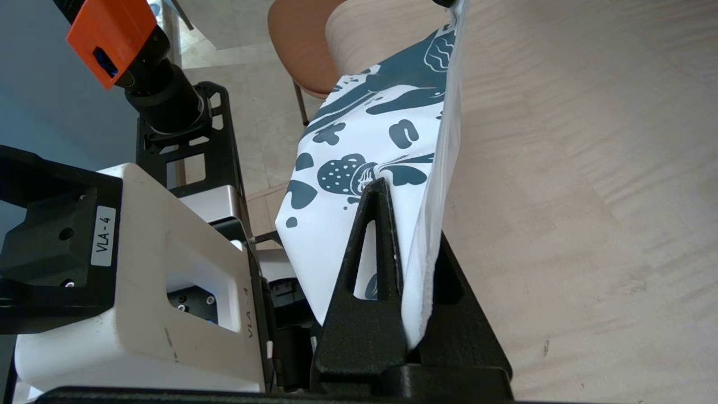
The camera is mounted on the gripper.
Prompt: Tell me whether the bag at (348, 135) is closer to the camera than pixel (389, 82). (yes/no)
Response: yes

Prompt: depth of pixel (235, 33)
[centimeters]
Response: about 171.2 cm

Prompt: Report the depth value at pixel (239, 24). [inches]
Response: about 68.6 in

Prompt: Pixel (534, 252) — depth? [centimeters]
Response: about 25.5 cm

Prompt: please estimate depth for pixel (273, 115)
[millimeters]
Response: about 1428 mm

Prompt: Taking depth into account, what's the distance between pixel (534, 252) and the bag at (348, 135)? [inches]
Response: about 7.1 in

